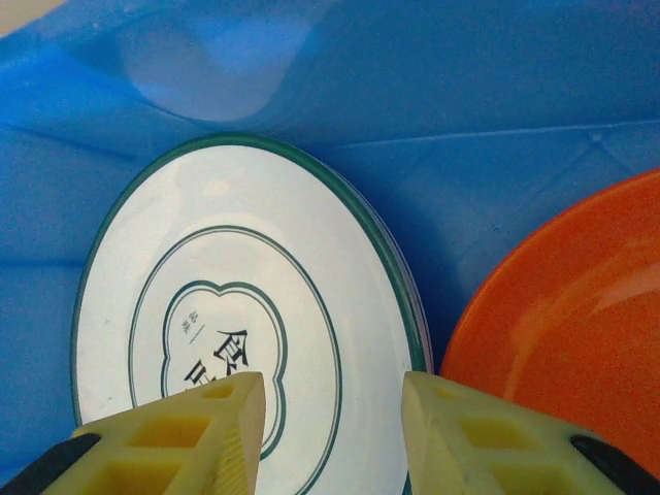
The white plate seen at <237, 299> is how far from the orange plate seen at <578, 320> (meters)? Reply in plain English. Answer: A straight line from the orange plate seen at <578, 320> to the white plate seen at <237, 299> would be 0.116 m long.
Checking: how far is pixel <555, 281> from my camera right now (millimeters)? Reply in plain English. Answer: From the viewpoint of this photo, pixel <555, 281> is 109 mm away.
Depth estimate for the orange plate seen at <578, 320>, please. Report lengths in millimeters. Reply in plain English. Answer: The orange plate seen at <578, 320> appears at a camera distance of 108 mm.
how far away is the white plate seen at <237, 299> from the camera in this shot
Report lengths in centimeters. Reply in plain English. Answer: From where the picture was taken, the white plate seen at <237, 299> is about 16.1 cm away.
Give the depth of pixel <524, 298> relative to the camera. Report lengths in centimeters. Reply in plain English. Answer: In camera coordinates, pixel <524, 298> has a depth of 11.2 cm.
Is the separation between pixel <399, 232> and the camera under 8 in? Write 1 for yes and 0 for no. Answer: 1
